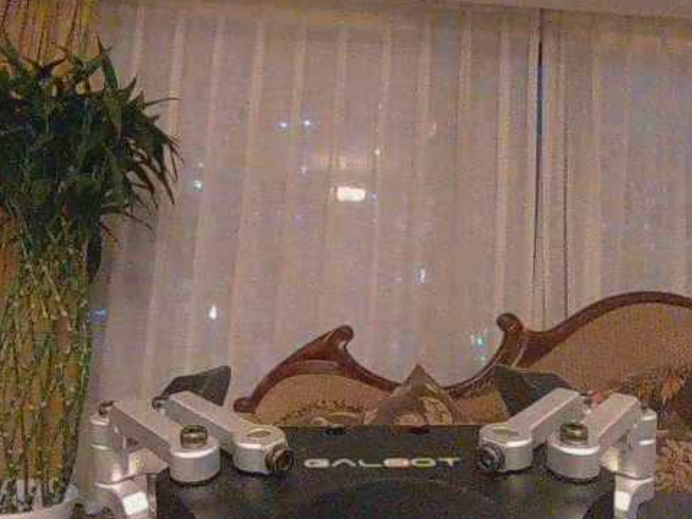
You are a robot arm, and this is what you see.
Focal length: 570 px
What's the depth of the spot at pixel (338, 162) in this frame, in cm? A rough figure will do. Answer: 262
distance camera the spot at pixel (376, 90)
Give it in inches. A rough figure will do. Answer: 104
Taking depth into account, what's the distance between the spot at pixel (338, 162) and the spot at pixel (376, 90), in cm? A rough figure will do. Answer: 39
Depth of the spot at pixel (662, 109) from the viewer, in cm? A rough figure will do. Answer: 273
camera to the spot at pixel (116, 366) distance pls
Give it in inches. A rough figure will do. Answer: 99
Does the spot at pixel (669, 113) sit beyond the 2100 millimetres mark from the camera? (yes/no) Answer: yes
